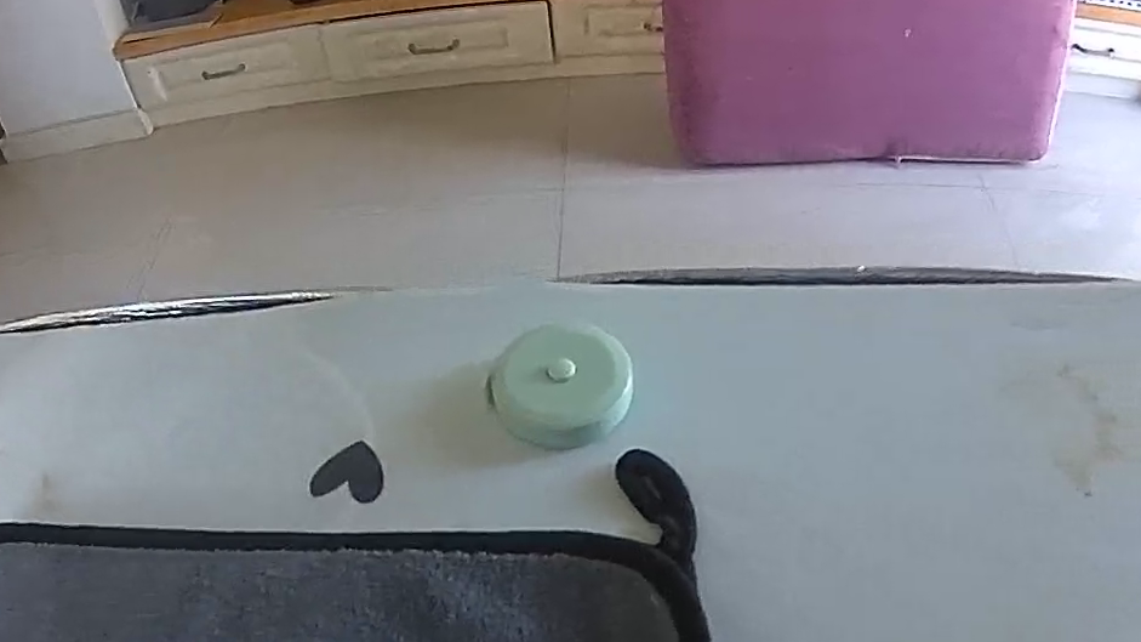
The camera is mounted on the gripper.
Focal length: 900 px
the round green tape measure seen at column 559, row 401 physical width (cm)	5
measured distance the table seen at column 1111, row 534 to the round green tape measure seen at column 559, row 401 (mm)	201
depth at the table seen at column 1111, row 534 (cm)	27
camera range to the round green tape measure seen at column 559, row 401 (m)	0.31
